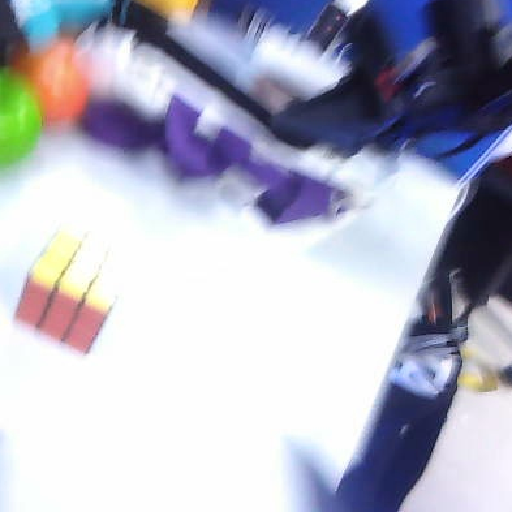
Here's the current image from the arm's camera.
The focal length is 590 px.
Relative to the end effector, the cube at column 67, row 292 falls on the left.
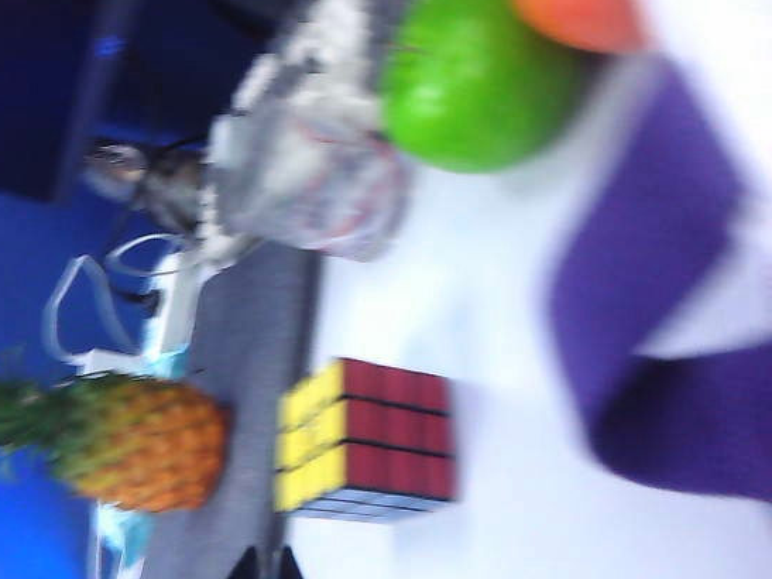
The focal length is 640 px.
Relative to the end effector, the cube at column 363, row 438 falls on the right.
